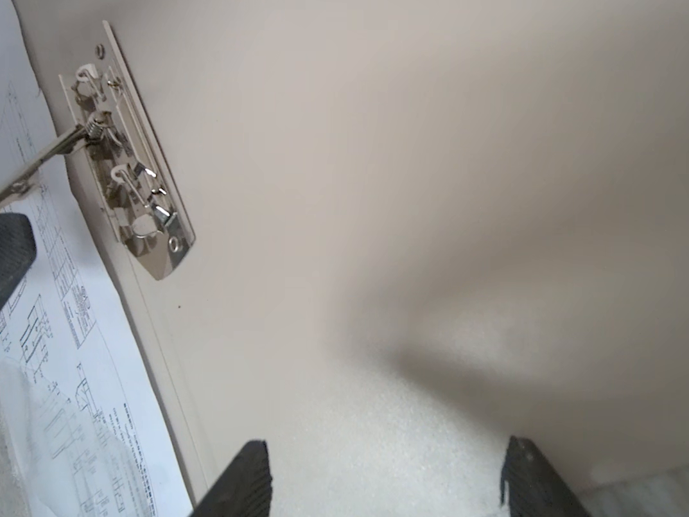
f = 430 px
### Left or right: where is the white line-drawn sheet at column 89, row 434 relative to the jaws?
a: right
b: left
b

### Along the approach axis only, how far from the fingertips to the white line-drawn sheet at column 89, row 434?
a: 60 mm
b: 36 mm
c: 160 mm
d: 98 mm
d

